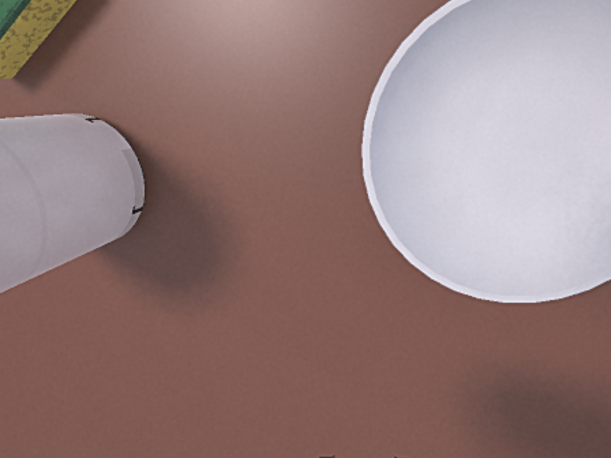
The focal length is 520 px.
Which is farther from the spot the photo was taken from, the can @ (3, 206) or the point at (539, 322)?
point at (539, 322)

What distance separates the point at (438, 201) from the camera in centimeters?
22.7

Of the point at (135, 171) and the bowl @ (535, 136), which has the smaller depth?
bowl @ (535, 136)

please estimate depth for the point at (237, 353)
(in centimeters)
28.1

I want to know how far the point at (162, 428) is from the camera. (in centimeters)
30.8

